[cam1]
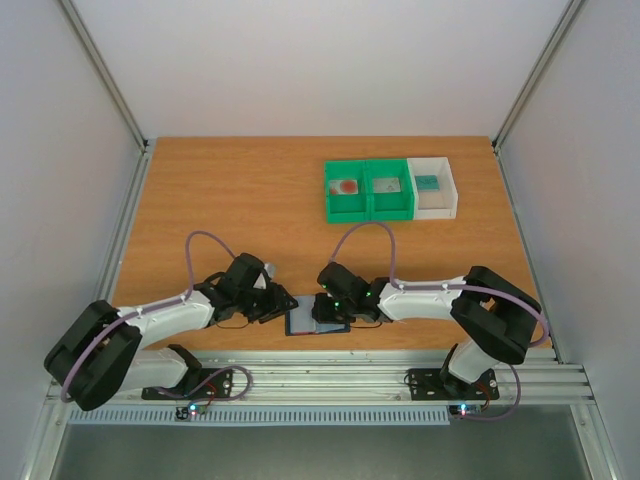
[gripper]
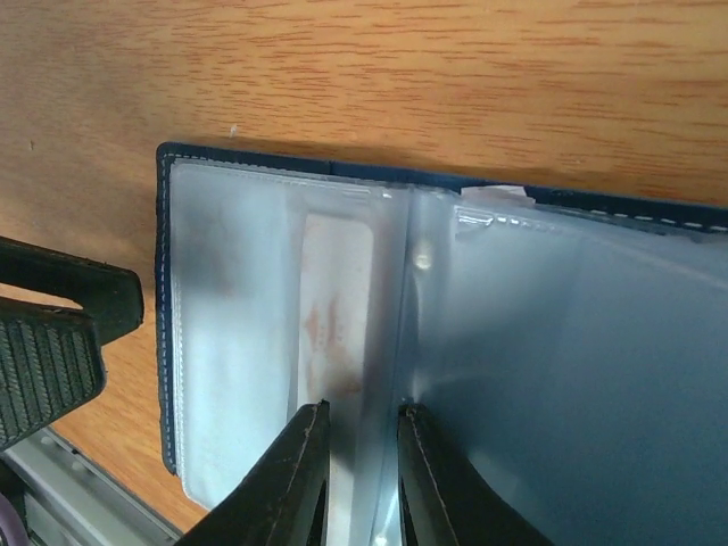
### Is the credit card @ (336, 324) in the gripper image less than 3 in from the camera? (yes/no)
No

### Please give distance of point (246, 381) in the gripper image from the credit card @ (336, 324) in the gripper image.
Around 1.4 in.

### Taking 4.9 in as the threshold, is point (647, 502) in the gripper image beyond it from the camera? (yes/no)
No

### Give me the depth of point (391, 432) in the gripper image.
About 3.8 in from the camera.

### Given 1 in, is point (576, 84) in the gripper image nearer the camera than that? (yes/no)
No

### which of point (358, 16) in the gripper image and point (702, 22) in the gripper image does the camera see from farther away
Point (358, 16) in the gripper image, I'd say.

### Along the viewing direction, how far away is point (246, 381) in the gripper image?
The depth is 4.5 in.

